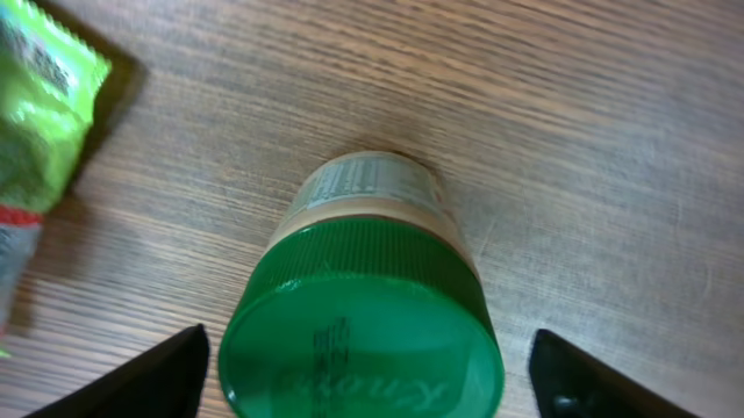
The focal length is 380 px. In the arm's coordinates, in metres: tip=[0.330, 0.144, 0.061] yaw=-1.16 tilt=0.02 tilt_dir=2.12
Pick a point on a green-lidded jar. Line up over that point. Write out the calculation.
Green-lidded jar: at (363, 289)
Spot straight below the gripper: (367, 346)
Offset right in the picture ≈ -0.001 m
Offset up in the picture ≈ 0.025 m
Picture right, in the arm's axes = (cos(yaw), sin(yaw)) = (cos(-1.16), sin(-1.16)) = (0.399, -0.917)
Picture up, in the arm's axes = (-sin(yaw), cos(yaw)) = (0.917, 0.399)
Move = offset right × picture right + offset up × picture up = -0.001 × (0.399, -0.917) + 0.025 × (0.917, 0.399) = (0.023, 0.011) m
New position = tip + move = (0.330, 0.144) + (0.023, 0.011) = (0.353, 0.155) m
Length of the move = √(0.023² + 0.011²) = 0.025 m
Lined up to begin with (within 0.02 m)? 0.025 ≥ 0.02, so no
